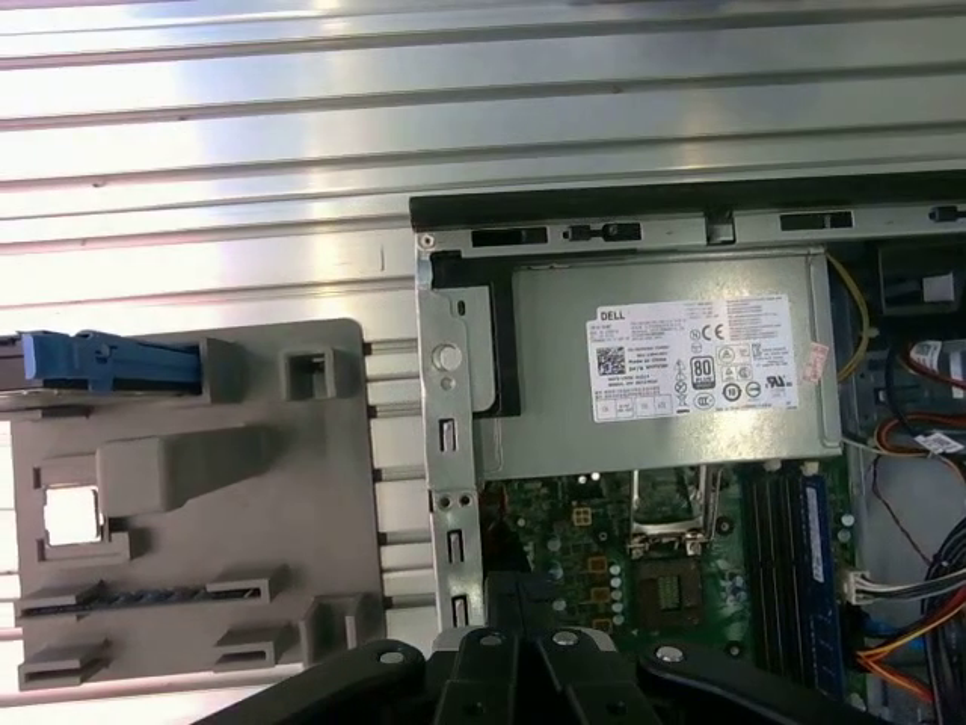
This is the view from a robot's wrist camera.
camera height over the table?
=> about 37.5 cm
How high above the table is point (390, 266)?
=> about 0.0 cm
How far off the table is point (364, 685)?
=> about 27.6 cm
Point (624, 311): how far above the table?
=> about 15.5 cm
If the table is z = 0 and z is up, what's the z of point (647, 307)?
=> about 15.5 cm
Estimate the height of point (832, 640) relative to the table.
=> about 3.5 cm
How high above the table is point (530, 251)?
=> about 16.5 cm
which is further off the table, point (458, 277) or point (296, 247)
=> point (458, 277)
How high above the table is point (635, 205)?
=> about 16.6 cm
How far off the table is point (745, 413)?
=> about 15.3 cm
